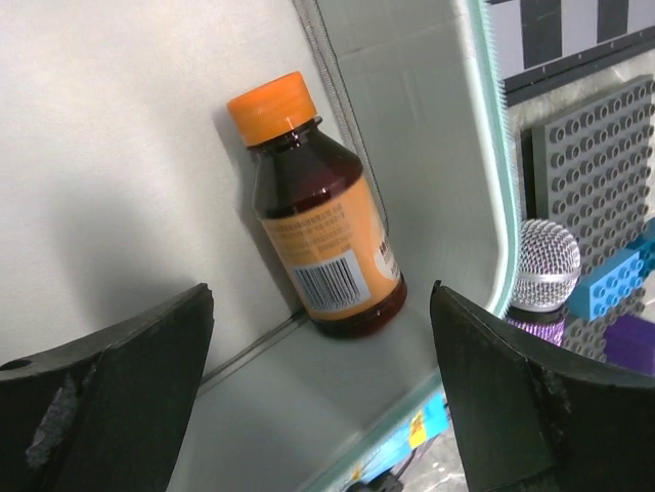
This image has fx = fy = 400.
| est. length of the brown bottle | 101 millimeters. |
| gripper opening for the brown bottle | 41 millimeters. |
